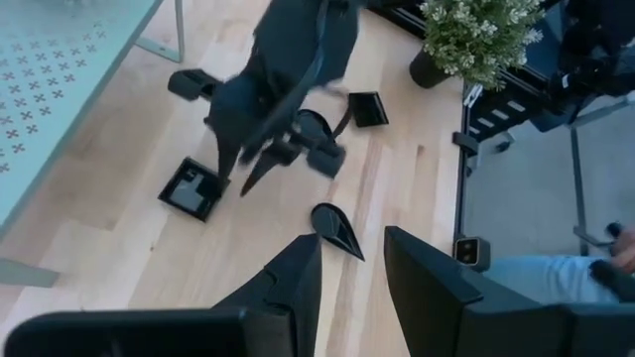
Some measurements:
When the spot at <130, 130> and the spot at <477, 190> are compared by distance to the camera, the closer is the spot at <130, 130>.
Comparing how far the spot at <385, 115> and the spot at <132, 270> are from the camera, the nearer is the spot at <132, 270>.
Seen from the camera, the spot at <571, 145> lies at a depth of 227.4 centimeters.
Depth comparison of the spot at <313, 178> and the spot at <167, 302>: the farther is the spot at <313, 178>.
The distance from the spot at <130, 130> to the spot at <313, 178> is 24.3 centimeters.
In the real scene, the spot at <132, 270> and the spot at <477, 190> are separated by 178.8 centimeters, point to point.
